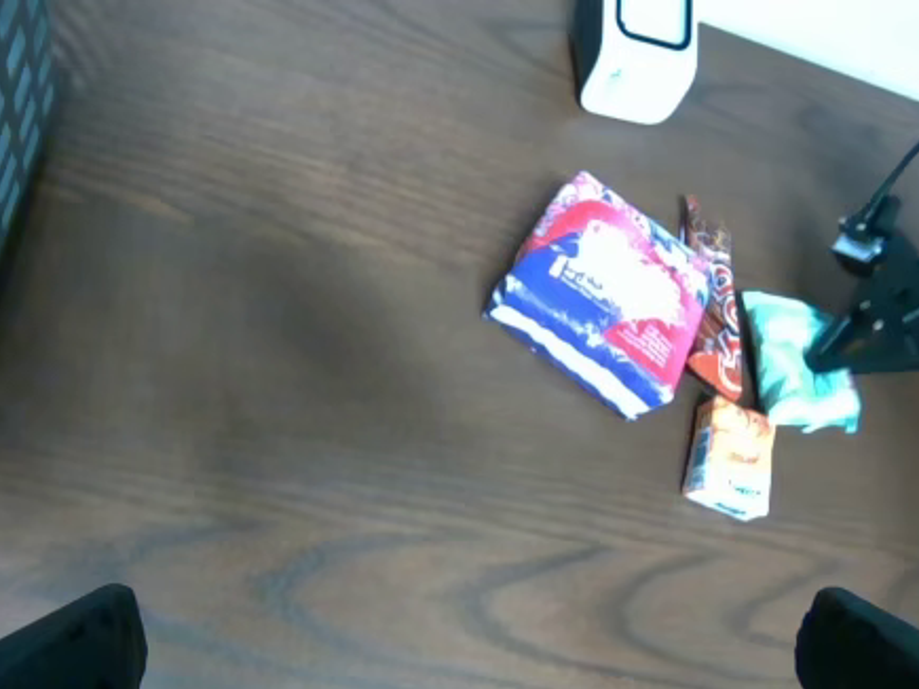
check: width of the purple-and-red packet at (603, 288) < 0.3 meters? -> yes
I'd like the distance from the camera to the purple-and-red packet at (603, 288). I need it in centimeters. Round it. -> 46 centimeters
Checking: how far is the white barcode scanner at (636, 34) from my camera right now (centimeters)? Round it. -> 52 centimeters
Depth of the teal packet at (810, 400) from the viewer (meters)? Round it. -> 0.51 meters
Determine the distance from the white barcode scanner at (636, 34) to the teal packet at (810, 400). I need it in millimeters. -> 308 millimeters
